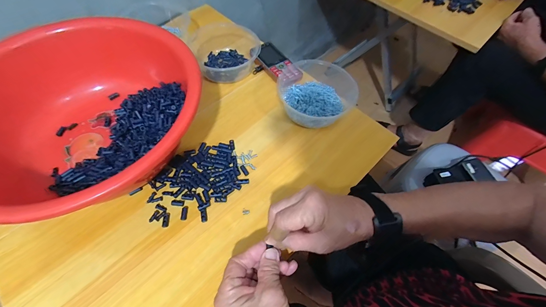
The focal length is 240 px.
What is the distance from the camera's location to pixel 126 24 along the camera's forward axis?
1.307ft

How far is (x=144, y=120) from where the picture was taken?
421 mm

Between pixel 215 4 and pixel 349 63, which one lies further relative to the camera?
pixel 349 63

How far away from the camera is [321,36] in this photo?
118.4cm

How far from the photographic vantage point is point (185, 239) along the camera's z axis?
1.149ft

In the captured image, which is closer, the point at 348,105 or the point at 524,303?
the point at 524,303

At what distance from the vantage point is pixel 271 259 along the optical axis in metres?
0.30

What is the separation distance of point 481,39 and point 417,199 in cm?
58.8

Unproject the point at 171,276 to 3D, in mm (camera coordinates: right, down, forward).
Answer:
(-136, 165, 325)

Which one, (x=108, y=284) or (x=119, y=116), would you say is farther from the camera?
(x=119, y=116)

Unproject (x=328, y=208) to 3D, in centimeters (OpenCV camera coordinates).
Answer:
(6.2, 6.1, 27.1)

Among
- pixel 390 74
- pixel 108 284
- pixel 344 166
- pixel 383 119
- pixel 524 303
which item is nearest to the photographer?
pixel 524 303

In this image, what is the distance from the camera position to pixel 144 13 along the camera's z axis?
0.55 m

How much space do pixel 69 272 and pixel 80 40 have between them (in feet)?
1.17

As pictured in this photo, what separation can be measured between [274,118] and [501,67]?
2.178 feet

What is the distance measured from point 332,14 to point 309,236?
1.47 meters

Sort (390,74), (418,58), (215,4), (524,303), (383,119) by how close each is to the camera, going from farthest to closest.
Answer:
(418,58) > (383,119) > (390,74) > (215,4) > (524,303)

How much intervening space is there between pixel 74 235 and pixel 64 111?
0.742 feet

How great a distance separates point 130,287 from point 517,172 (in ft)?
3.64

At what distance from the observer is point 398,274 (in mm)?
402

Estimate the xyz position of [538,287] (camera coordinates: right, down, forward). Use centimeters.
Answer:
(36.9, 18.7, 33.9)

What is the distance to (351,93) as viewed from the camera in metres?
1.25

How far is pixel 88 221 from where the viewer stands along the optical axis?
0.35 m
